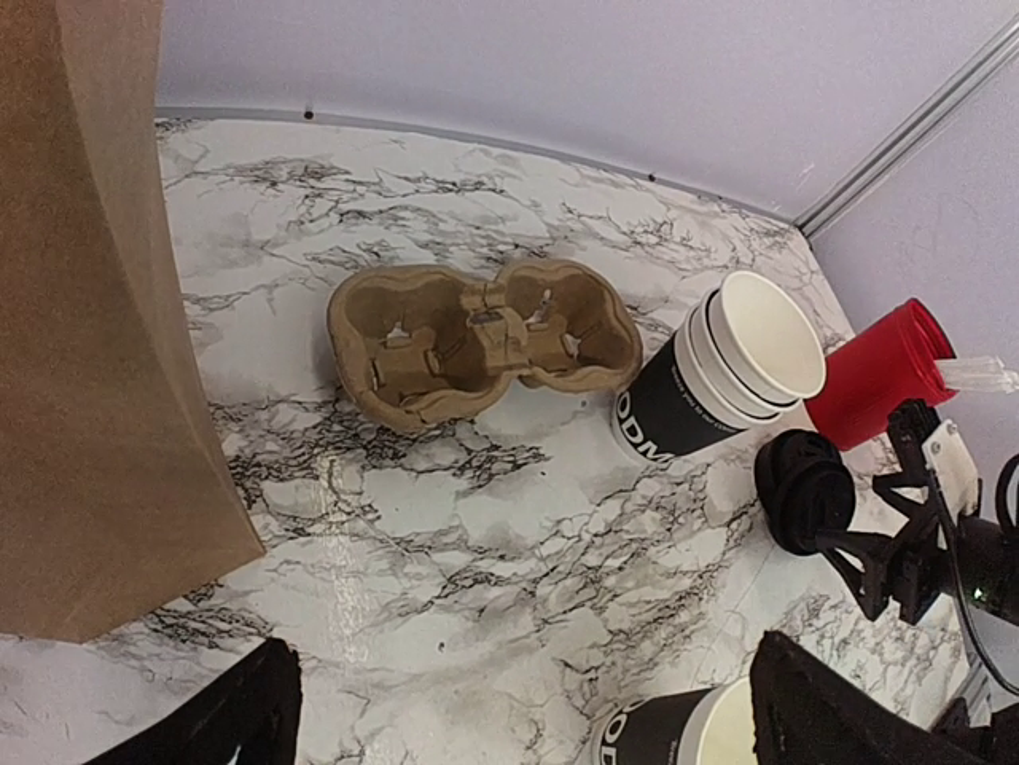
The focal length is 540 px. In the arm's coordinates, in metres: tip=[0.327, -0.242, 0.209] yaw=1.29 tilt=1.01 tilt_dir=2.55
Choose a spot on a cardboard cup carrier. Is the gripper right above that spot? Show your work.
Cardboard cup carrier: at (478, 343)
Going straight down, the gripper lands at: (364, 664)
Gap right in the image ≈ 0.048 m
Gap up in the image ≈ 0.188 m
Image right, in the arm's axes = (cos(yaw), sin(yaw)) = (cos(1.29), sin(1.29)) = (0.277, 0.961)
Image up, in the arm's axes = (-sin(yaw), cos(yaw)) = (-0.961, 0.277)
Move = gap right × image right + gap up × image up = 0.048 × (0.277, 0.961) + 0.188 × (-0.961, 0.277) = (-0.167, 0.098) m
New position = tip + move = (0.327, -0.242) + (-0.167, 0.098) = (0.160, -0.144) m
Length of the move = √((-0.167)² + 0.098²) = 0.194 m
Lined up (within 0.02 m)? 0.194 ≥ 0.02, so no
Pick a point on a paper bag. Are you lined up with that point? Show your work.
Paper bag: at (96, 319)
Going straight down, the gripper lands at: (364, 664)
Gap right in the image ≈ -0.077 m
Gap up in the image ≈ 0.037 m
Image right, in the arm's axes = (cos(yaw), sin(yaw)) = (cos(1.29), sin(1.29)) = (0.277, 0.961)
Image up, in the arm's axes = (-sin(yaw), cos(yaw)) = (-0.961, 0.277)
Move = gap right × image right + gap up × image up = -0.077 × (0.277, 0.961) + 0.037 × (-0.961, 0.277) = (-0.057, -0.064) m
New position = tip + move = (0.327, -0.242) + (-0.057, -0.064) = (0.270, -0.306) m
Length of the move = √((-0.057)² + (-0.064)²) = 0.086 m
Lined up (within 0.02 m)? 0.086 ≥ 0.02, so no
